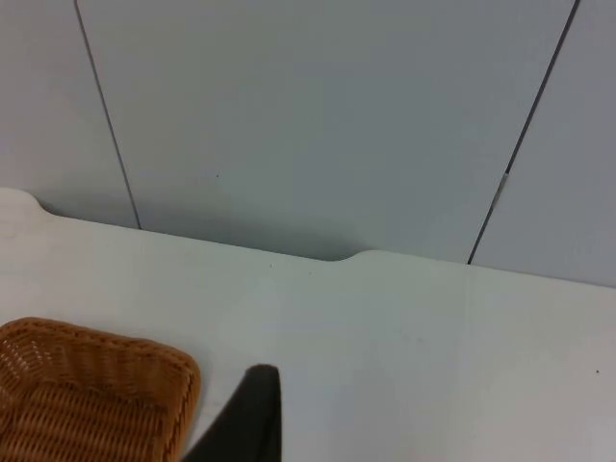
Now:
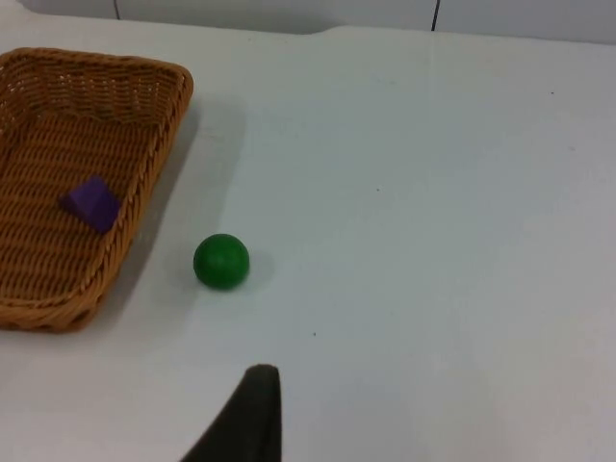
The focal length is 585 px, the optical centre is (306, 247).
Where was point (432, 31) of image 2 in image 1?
[468, 264]
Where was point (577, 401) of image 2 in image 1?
out of view
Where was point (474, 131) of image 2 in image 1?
[510, 427]
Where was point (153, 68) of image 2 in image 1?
[160, 359]
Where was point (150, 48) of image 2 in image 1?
[165, 273]
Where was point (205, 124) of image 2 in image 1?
[214, 398]
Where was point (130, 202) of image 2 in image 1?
out of view
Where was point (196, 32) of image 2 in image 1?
[216, 249]
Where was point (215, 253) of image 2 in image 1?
out of view
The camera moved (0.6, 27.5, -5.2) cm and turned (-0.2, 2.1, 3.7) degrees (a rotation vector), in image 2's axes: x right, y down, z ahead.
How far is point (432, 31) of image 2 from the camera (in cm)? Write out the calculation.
In image 1: (468, 264)
Lens distortion: small
With the camera's turn undone = (468, 264) rotated by (0.2, -2.1, -3.7) degrees = (446, 252)
Parallax in y = 252 - 31 = 221 px
Pixels from centre = 252 - 247 = 5 px
Depth = (focal length * move down - pixels from centre * move ahead) / parallax = (585 * 27.5 - 5 * (-5.2)) / 221 = (16087.5 - (-26)) / 221 = 16113.5 / 221 = 72.9 cm
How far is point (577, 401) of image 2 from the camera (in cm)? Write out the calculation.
In image 1: out of view, so can't triangulate
Depth by eye: about 40.8 cm
